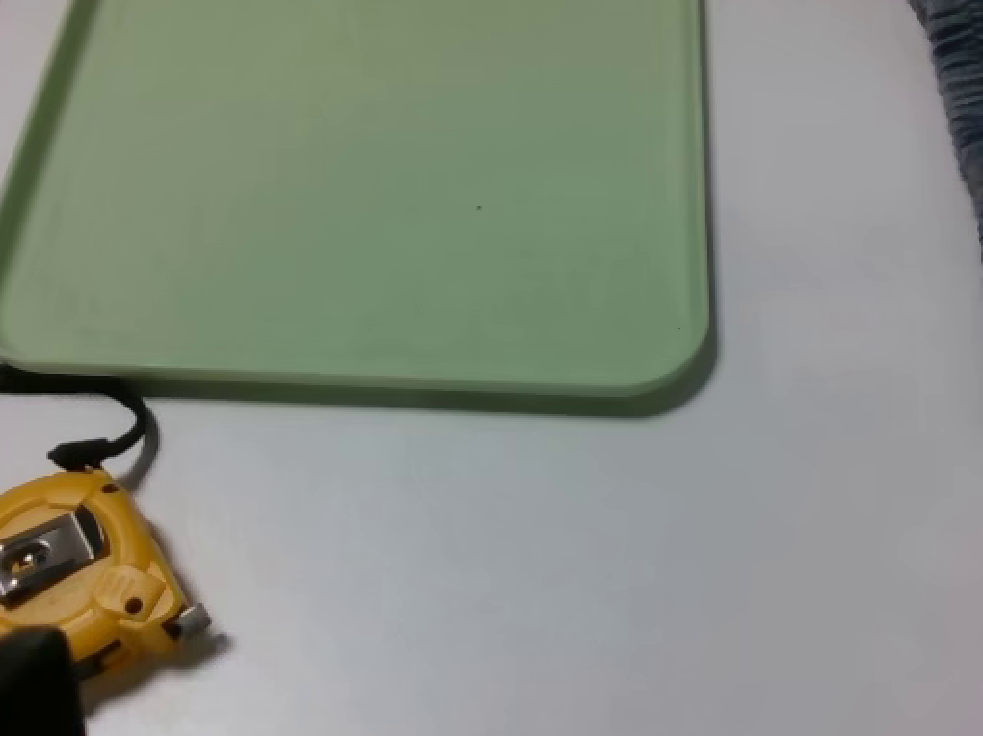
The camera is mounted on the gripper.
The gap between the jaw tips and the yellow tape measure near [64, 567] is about 0.268 m.
